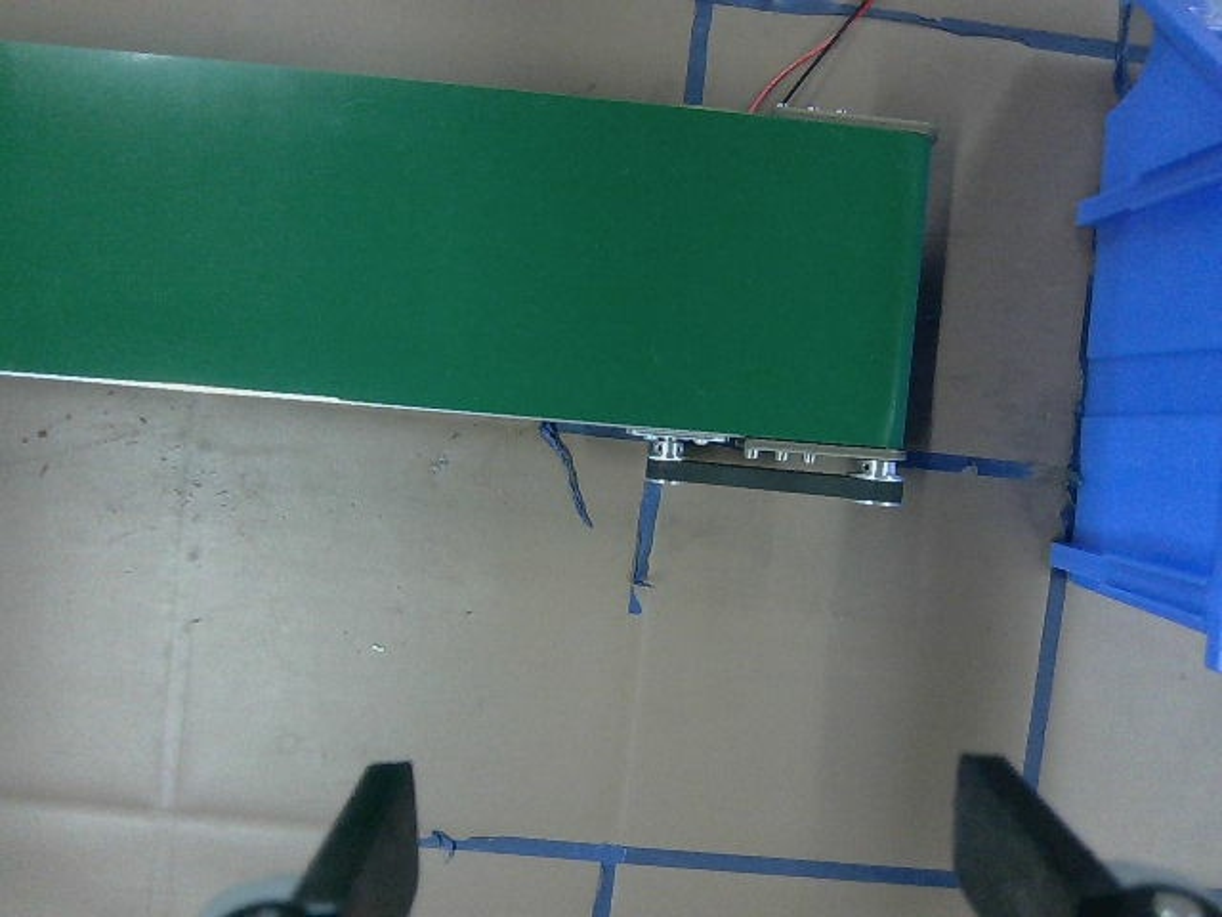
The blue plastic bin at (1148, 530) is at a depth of 43.0 cm.
